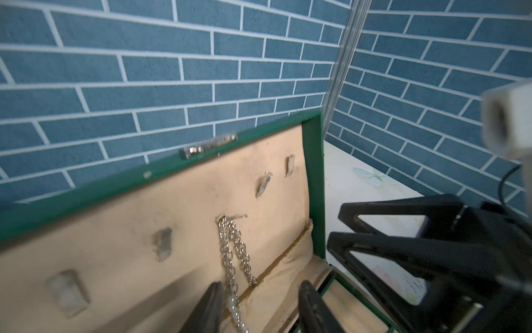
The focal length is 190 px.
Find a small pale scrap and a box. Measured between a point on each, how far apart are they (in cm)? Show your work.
Small pale scrap: pixel (268, 176), depth ≈ 13.9 cm
Box: pixel (91, 260), depth ≈ 7.6 cm
Gap across the image ≈ 8.2 cm
Depth gap = 13.9 - 7.6 = 6.3 cm
Distance = sqrt(gap across the image^2 + depth gap^2) = sqrt(8.2^2 + 6.3^2) = 10.3 cm
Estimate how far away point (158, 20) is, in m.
0.28
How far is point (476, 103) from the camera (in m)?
0.39
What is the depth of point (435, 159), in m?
0.46
